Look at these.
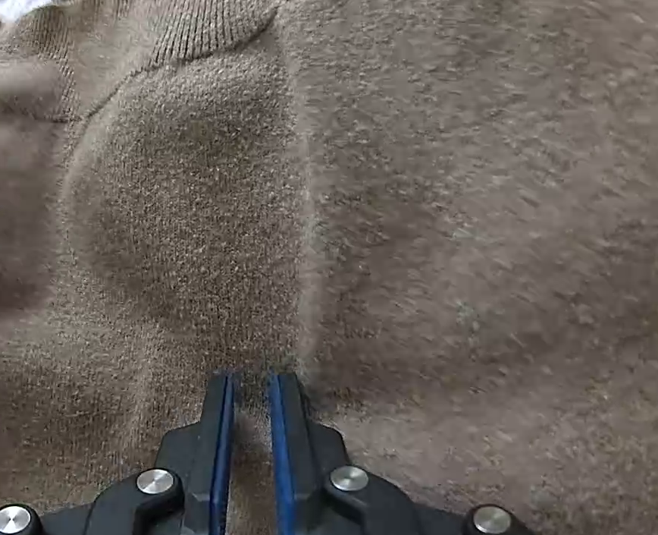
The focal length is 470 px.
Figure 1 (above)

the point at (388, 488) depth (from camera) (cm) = 7.6
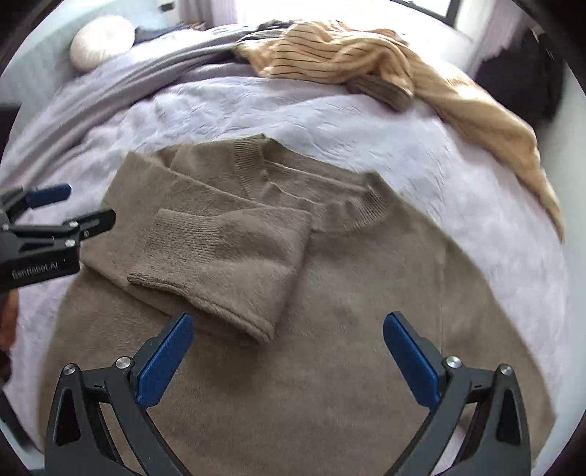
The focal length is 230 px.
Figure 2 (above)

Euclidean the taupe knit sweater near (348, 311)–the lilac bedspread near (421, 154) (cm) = 22.7
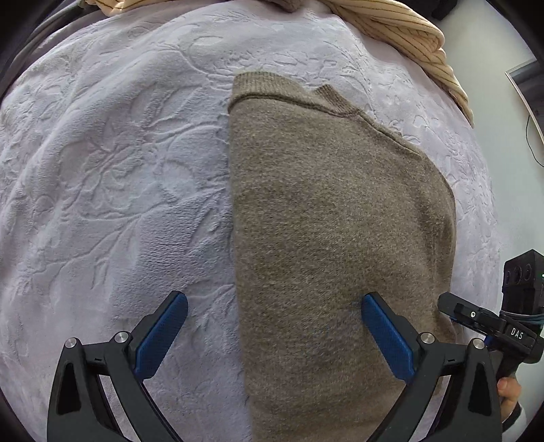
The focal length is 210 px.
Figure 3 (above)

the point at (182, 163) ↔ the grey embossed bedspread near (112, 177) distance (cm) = 5.6
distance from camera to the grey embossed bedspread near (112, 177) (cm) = 11.5
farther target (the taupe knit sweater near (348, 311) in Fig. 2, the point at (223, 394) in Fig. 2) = taupe knit sweater near (348, 311) in Fig. 2
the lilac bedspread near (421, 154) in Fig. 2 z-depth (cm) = 23.9
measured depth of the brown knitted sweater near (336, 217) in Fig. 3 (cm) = 11.7
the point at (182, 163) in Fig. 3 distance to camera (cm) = 13.1
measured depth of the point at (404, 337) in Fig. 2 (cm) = 8.2
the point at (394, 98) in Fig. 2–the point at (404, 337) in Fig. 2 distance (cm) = 40.7
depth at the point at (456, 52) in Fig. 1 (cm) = 10.4
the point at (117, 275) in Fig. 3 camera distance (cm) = 11.0
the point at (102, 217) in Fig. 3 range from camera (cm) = 11.1
